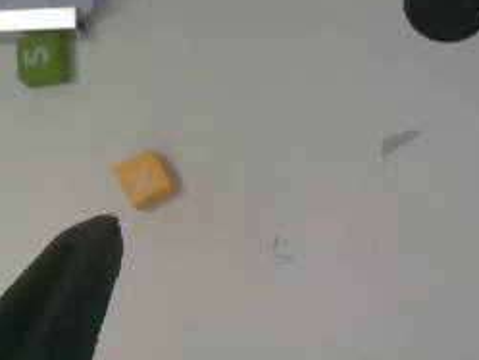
What's the minimum gripper opening that fits around the block at (141, 174) (millimeters)? Roughly is fine.
Looks like 32 mm.
